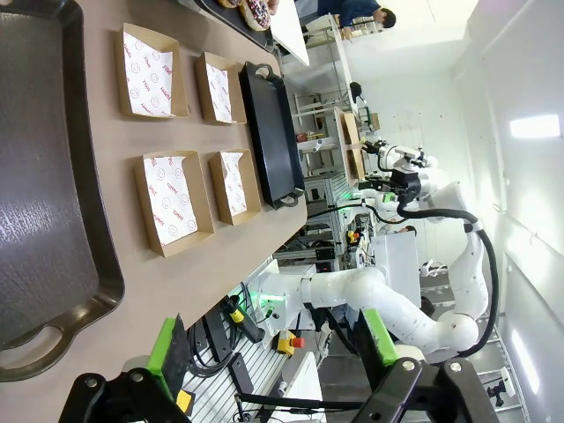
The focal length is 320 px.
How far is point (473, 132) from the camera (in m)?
3.774
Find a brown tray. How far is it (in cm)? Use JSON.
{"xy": [62, 281], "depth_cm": 28.2}
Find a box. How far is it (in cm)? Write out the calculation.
Pixel: (190, 163)
Edges: (164, 152), (183, 250)
Size in the image = sqrt((183 - 164)**2 + (250 - 152)**2) = 100 px
Actual size ~ 15.5 cm
Depth = focal length * actual size / size in the image = 320 * 15.5 / 100 = 49.6 cm
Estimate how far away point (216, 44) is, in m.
0.648
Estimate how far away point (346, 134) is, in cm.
234.5
